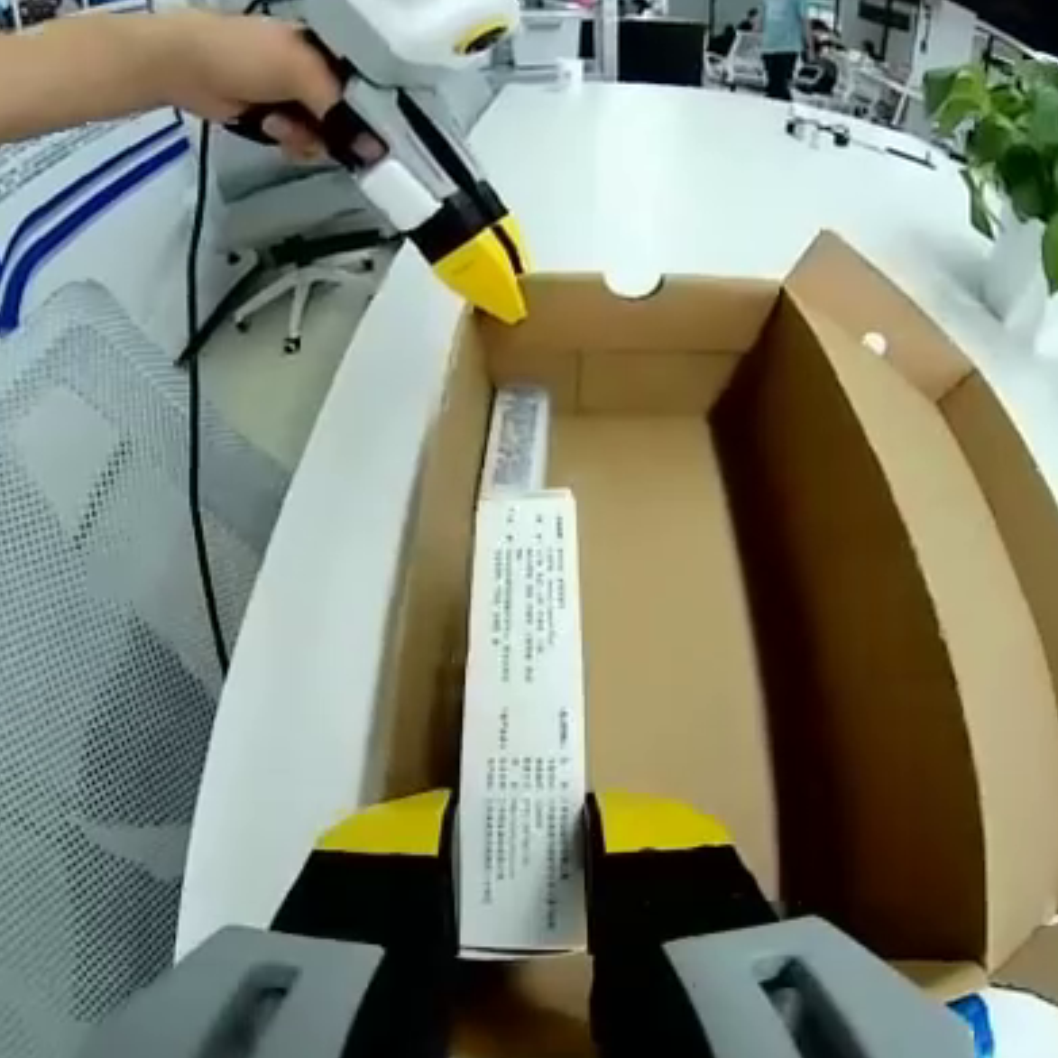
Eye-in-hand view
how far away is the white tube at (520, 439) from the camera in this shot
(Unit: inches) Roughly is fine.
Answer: The white tube at (520, 439) sits about 10 inches away.
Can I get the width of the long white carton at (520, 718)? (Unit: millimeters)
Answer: Close to 26 millimeters.
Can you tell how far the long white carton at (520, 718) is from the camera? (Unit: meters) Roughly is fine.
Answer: That's 0.12 meters.
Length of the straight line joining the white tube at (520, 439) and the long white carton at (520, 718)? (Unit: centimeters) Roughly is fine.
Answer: Roughly 17 centimeters in a straight line.
